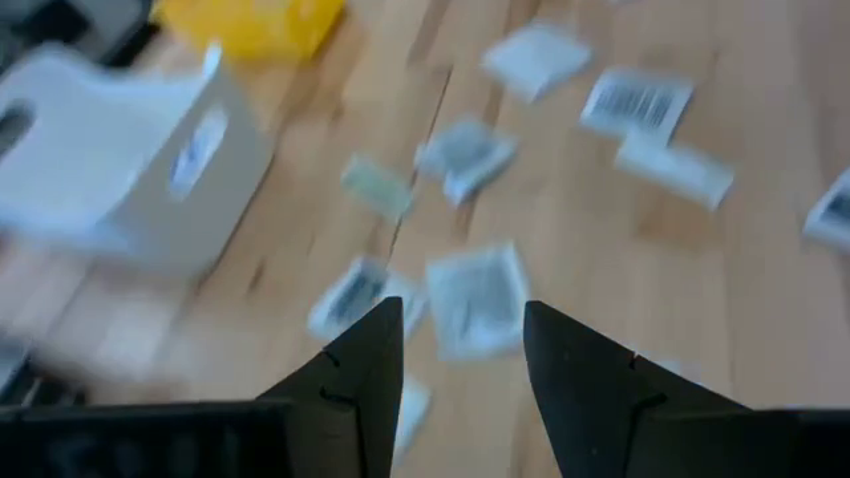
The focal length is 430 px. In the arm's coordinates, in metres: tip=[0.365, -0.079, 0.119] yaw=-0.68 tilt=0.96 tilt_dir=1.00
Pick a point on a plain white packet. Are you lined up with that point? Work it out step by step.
Plain white packet: pixel (476, 280)
Where the gripper would land if lowered straight down: (489, 418)
Gap right in the picture ≈ -0.002 m
Gap up in the picture ≈ 0.071 m
Picture right, in the arm's axes = (cos(yaw), sin(yaw)) = (cos(-0.68), sin(-0.68)) = (0.778, -0.629)
Picture up, in the arm's axes = (-sin(yaw), cos(yaw)) = (0.629, 0.778)
Move = gap right × picture right + gap up × picture up = -0.002 × (0.778, -0.629) + 0.071 × (0.629, 0.778) = (0.043, 0.056) m
New position = tip + move = (0.365, -0.079) + (0.043, 0.056) = (0.408, -0.023) m
Length of the move = √(0.043² + 0.056²) = 0.071 m
Lined up (within 0.02 m)? 0.071 ≥ 0.02, so no
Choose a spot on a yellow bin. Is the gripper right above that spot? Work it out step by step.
Yellow bin: pixel (260, 28)
Where the gripper would land if lowered straight down: (489, 418)
Gap right in the picture ≈ -0.165 m
Gap up in the picture ≈ 0.304 m
Picture right, in the arm's axes = (cos(yaw), sin(yaw)) = (cos(-0.68), sin(-0.68)) = (0.778, -0.629)
Picture up, in the arm's axes = (-sin(yaw), cos(yaw)) = (0.629, 0.778)
Move = gap right × picture right + gap up × picture up = -0.165 × (0.778, -0.629) + 0.304 × (0.629, 0.778) = (0.063, 0.340) m
New position = tip + move = (0.365, -0.079) + (0.063, 0.340) = (0.428, 0.261) m
Length of the move = √(0.063² + 0.340²) = 0.346 m
Lined up (within 0.02 m)? 0.346 ≥ 0.02, so no
